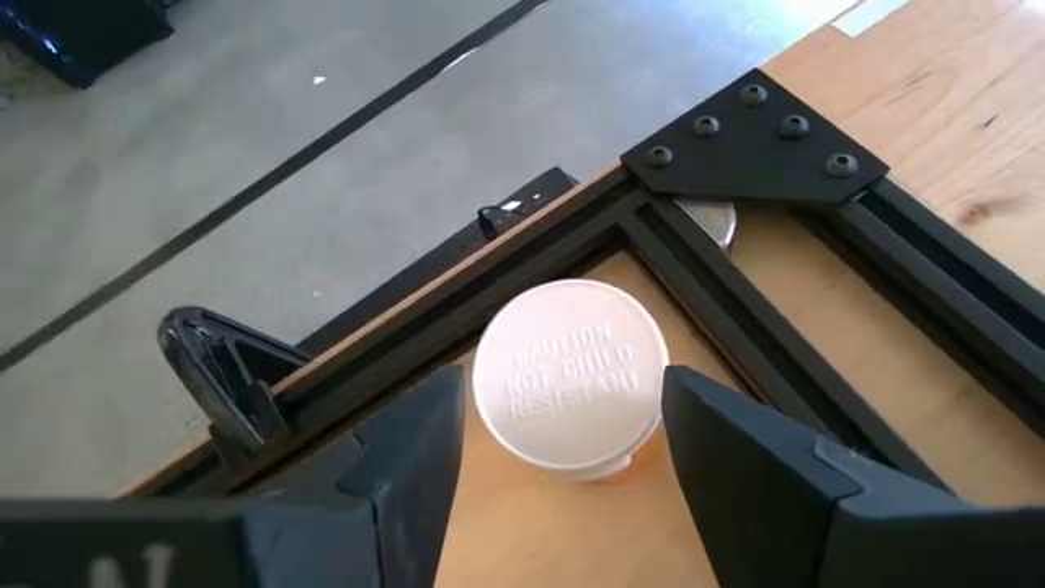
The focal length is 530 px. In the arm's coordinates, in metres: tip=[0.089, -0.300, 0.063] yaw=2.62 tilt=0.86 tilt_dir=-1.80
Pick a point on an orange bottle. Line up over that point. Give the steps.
Orange bottle: pixel (572, 379)
Spot straight below the gripper: (579, 392)
Gap right in the picture: about -0.002 m
Gap up in the picture: about 0.003 m
Picture right, in the arm's axes = (cos(yaw), sin(yaw)) = (cos(2.62), sin(2.62)) = (-0.867, 0.498)
Picture up, in the arm's axes = (-sin(yaw), cos(yaw)) = (-0.498, -0.867)
Move = gap right * picture right + gap up * picture up = -0.002 * (-0.867, 0.498) + 0.003 * (-0.498, -0.867) = (0.000, -0.004) m
New position = tip + move = (0.089, -0.300) + (0.000, -0.004) = (0.089, -0.304) m
Length of the move = sqrt(0.000^2 + (-0.004)^2) = 0.004 m
Lined up before moving (within 0.02 m)? 0.004 < 0.02, so yes
